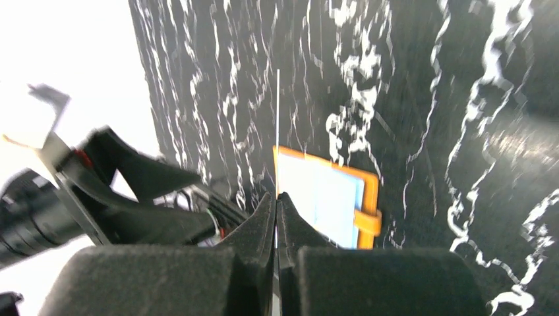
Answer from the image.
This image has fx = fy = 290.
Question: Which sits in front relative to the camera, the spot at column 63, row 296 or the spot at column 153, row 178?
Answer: The spot at column 63, row 296 is closest.

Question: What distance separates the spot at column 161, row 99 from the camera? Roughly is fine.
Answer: The camera is 655 millimetres from the spot at column 161, row 99.

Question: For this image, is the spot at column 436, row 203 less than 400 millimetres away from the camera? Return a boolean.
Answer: true

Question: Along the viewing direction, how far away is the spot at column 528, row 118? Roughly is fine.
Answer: It's 193 millimetres away.

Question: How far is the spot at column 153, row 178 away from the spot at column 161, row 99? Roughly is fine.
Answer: 384 millimetres or so.

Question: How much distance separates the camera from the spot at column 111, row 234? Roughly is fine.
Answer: Roughly 228 millimetres from the viewpoint.

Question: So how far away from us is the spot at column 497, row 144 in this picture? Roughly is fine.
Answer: Estimated at 210 millimetres.

